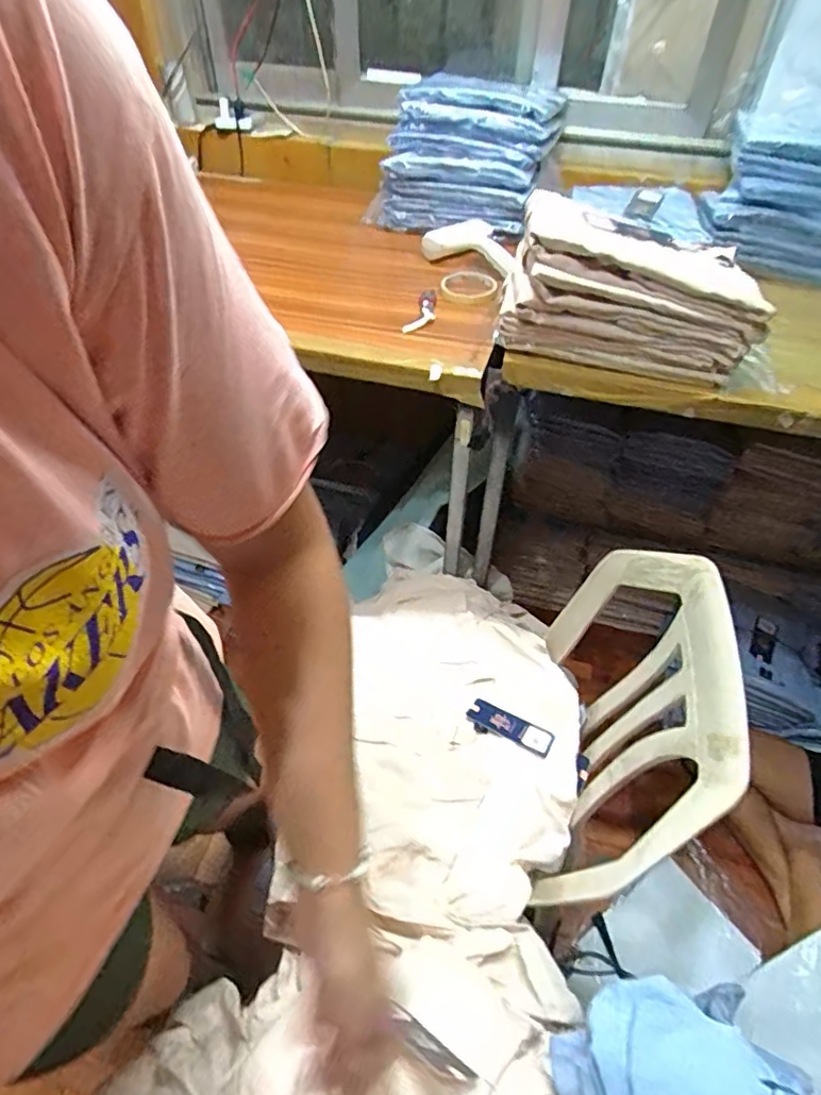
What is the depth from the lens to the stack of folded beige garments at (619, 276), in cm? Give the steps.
Edges: (512, 267), (764, 338)
Actual size across the view: about 32.3 cm
Size in pixels = sqrt((764 - 512)^2 + (338 - 267)^2) = 262 px
Focal length: about 600 px
Depth = focal length * actual size / size in pixels = 600 * 32.3 / 262 = 74.0 cm
